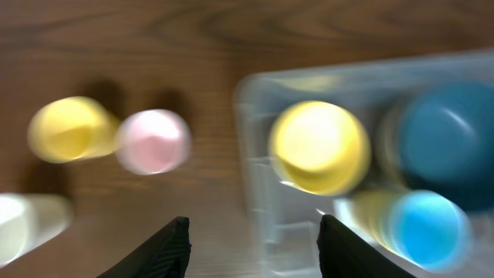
Which way, left or right in the image, would the yellow cup at (72, 126) be shoved if the pink cup at (153, 135) were pushed straight into it?
A. left
B. right
A. left
Suppose a toy car drives from the pink cup at (153, 135) straight to the photo's right side. Does it have to cross the middle of the photo?
A. no
B. yes
B. yes
If the robot grabbed at the view's centre and missed the yellow cup at (72, 126), which way should the next attempt move, left or right?
A. left
B. right
A. left
